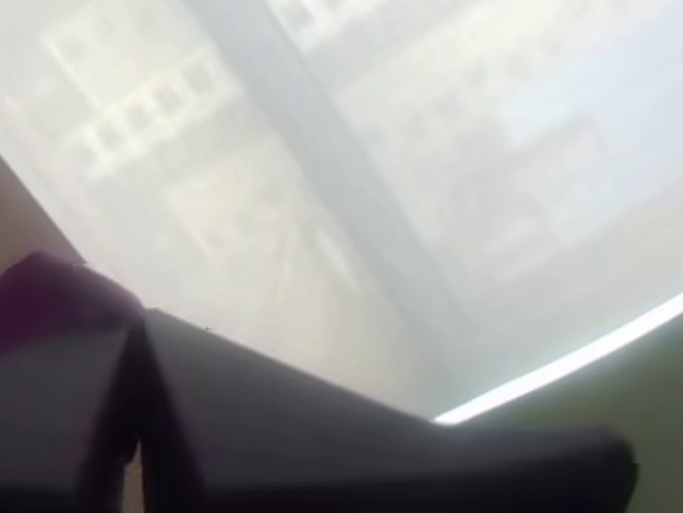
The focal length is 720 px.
Q: At what distance from the camera does the spot at pixel 551,308 appear?
(A) 33 inches
(B) 20 inches
A: A
Q: In this picture, how far from the camera is the spot at pixel 611,3?
(A) 27 inches
(B) 58 inches
A: A
Q: depth from camera for the spot at pixel 111,140
(A) 8 inches
(B) 15 inches
(C) 30 inches
(D) 4 inches
A: C
Q: how far away is the spot at pixel 111,140 from the spot at pixel 11,17
(A) 15 inches
(B) 7 inches
A: B
Q: distance from the spot at pixel 468,50 to the spot at pixel 551,308?
(A) 4 inches
(B) 24 inches
(C) 13 inches
(D) 7 inches
A: C
Q: From the camera, how far is the spot at pixel 55,109?
(A) 14 inches
(B) 7 inches
(C) 28 inches
A: C
